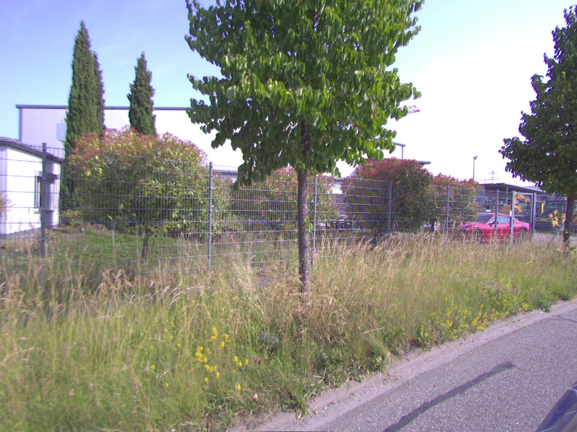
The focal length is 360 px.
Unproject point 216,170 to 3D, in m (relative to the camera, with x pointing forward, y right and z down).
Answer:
(6.82, -1.37, -0.84)

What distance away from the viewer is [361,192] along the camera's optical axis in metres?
9.81

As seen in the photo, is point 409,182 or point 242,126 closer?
point 242,126

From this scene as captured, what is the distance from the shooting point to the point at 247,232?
855 cm

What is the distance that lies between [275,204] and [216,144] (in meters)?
3.73

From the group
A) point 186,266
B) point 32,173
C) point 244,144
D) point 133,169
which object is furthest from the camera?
point 32,173

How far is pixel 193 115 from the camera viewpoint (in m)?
3.71

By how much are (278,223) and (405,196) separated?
344 centimetres

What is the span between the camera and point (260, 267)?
7234mm

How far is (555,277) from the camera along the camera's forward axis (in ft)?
22.3

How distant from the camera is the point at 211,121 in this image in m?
3.48

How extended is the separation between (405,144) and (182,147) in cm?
3332

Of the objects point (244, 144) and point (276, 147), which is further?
point (276, 147)

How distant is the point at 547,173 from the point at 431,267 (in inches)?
198

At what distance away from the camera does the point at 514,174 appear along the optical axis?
376 inches

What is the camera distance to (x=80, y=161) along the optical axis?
5.98m

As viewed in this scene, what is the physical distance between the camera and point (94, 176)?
5892 mm

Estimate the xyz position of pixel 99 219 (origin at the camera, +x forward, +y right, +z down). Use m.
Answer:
(5.94, -3.11, 0.05)

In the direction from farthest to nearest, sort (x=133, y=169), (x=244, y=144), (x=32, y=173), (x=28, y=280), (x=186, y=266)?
(x=32, y=173)
(x=186, y=266)
(x=133, y=169)
(x=28, y=280)
(x=244, y=144)

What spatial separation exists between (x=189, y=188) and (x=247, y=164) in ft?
9.45

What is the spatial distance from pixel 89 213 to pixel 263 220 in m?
3.05

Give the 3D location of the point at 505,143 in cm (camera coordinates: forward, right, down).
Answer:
(920, 562, -180)

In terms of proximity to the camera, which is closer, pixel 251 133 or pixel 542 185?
pixel 251 133
